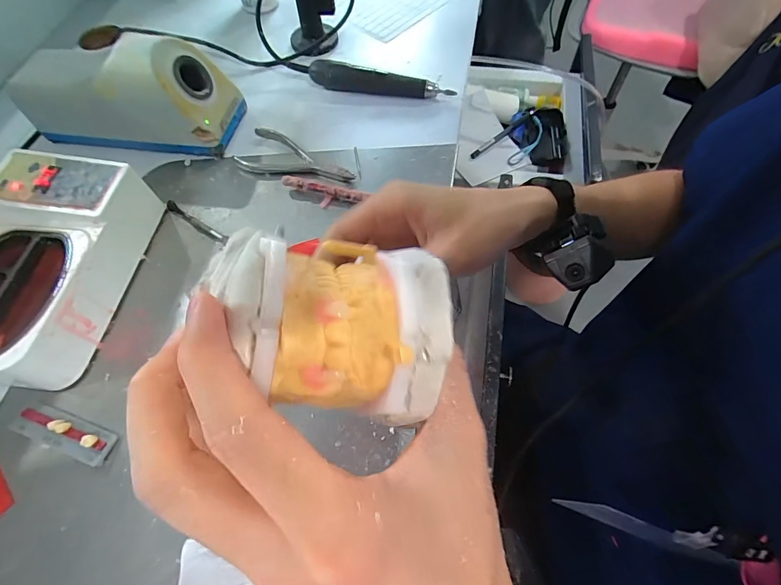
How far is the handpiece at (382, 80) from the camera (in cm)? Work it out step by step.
Opposite edges: (308, 71), (455, 95)
Physical size ≈ 17.0 cm
Apparent size = √((455 − 308)² + (95 − 71)²) = 149 px
Focal length ≈ 390 px
Depth = focal length × physical size / apparent size = 390 × 17.0 / 149 = 44.5 cm
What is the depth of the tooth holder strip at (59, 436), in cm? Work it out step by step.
Opposite edges: (20, 412), (110, 453)
Physical size ≈ 7.2 cm
Apparent size = √((110 − 20)² + (453 − 412)²) = 99 px
Depth = focal length × physical size / apparent size = 390 × 7.2 / 99 = 28.4 cm
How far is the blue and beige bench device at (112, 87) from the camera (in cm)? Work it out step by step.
Opposite edges: (7, 82), (246, 105)
Physical size ≈ 24.9 cm
Apparent size = √((246 − 7)² + (105 − 82)²) = 240 px
Depth = focal length × physical size / apparent size = 390 × 24.9 / 240 = 40.5 cm
